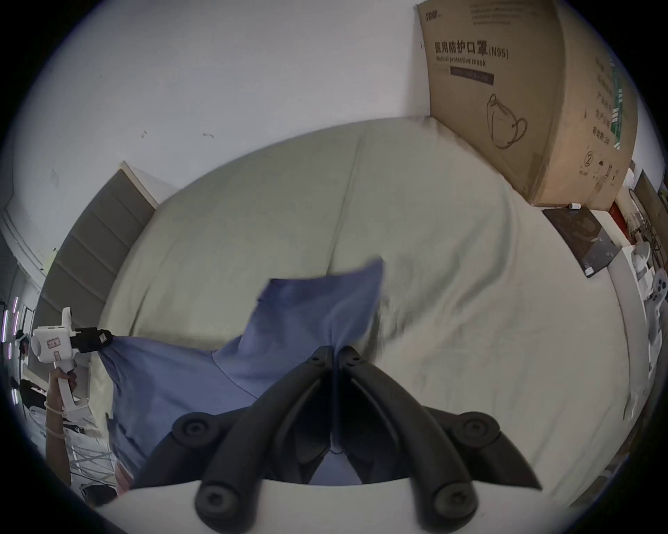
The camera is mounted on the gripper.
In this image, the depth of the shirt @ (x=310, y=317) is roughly 207 millimeters.
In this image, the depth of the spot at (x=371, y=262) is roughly 258 millimeters.
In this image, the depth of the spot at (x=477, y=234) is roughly 240 millimeters.
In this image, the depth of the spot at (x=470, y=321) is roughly 183 millimeters.
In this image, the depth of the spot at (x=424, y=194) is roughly 309 millimeters.
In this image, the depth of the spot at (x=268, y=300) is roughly 246 millimeters.
